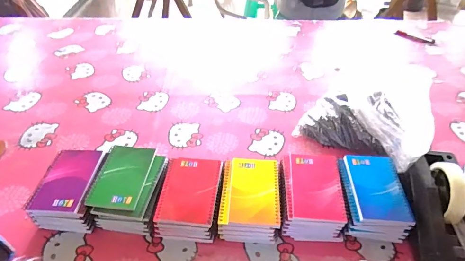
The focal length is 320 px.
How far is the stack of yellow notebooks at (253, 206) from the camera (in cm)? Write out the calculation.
Endpoints: (249, 158), (249, 242)
True span: about 14.5 cm
Apparent span = 242 - 158 = 84 px
Distance = focal length * true span / apparent span = 320 * 14.5 / 84 = 55.2 cm
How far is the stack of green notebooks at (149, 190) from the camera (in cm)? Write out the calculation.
Endpoints: (119, 146), (100, 228)
True span: about 14.9 cm
Apparent span = sqrt((119 - 100)^2 + (228 - 146)^2) = 84 px
Distance = focal length * true span / apparent span = 320 * 14.9 / 84 = 56.8 cm
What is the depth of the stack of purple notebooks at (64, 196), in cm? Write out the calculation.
Endpoints: (65, 150), (66, 231)
True span: about 14.3 cm
Apparent span = sqrt((66 - 65)^2 + (231 - 150)^2) = 81 px
Distance = focal length * true span / apparent span = 320 * 14.3 / 81 = 56.5 cm
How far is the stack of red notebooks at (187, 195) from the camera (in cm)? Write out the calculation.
Endpoints: (191, 158), (183, 240)
True span: about 14.2 cm
Apparent span = sqrt((191 - 183)^2 + (240 - 158)^2) = 82 px
Distance = focal length * true span / apparent span = 320 * 14.2 / 82 = 55.4 cm
